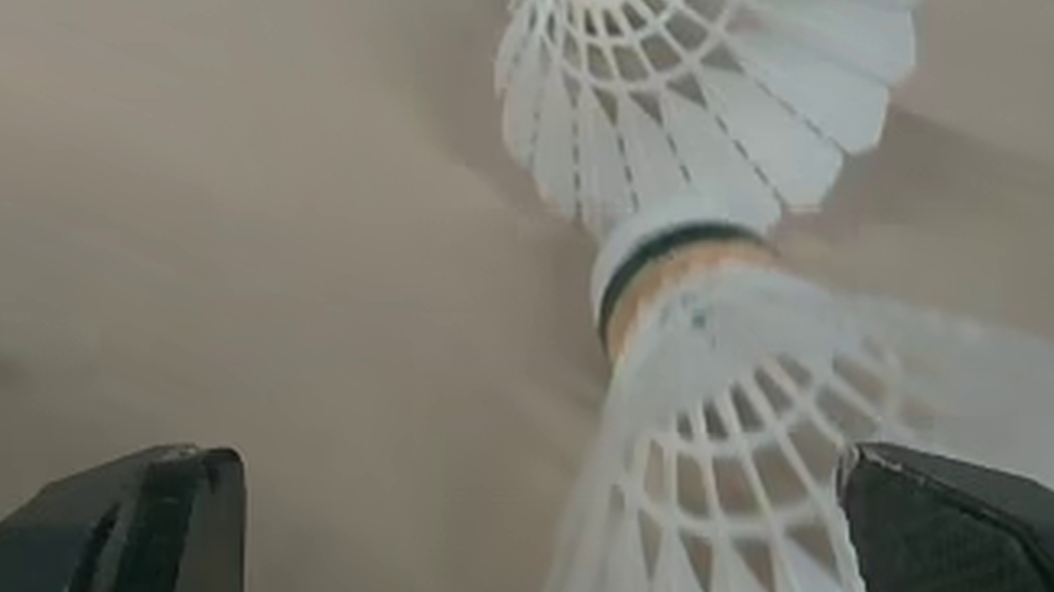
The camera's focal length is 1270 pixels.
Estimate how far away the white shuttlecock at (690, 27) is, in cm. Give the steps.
Real size: about 6.8 cm
Opposite edges: (507, 35), (913, 19)
Apparent size = sqrt((913 - 507)^2 + (35 - 19)^2) = 406 px
Depth = focal length * real size / apparent size = 1270 * 6.8 / 406 = 21.3 cm
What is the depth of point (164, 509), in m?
0.080
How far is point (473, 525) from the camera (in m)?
0.156
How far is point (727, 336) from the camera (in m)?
0.165
